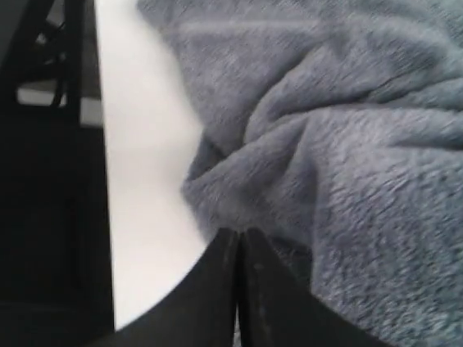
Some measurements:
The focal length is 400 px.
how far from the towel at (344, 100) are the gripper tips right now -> About 12.7cm straight-line.
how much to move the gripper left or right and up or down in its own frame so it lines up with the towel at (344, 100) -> It's 5.7cm right and 3.2cm up in the gripper's frame.
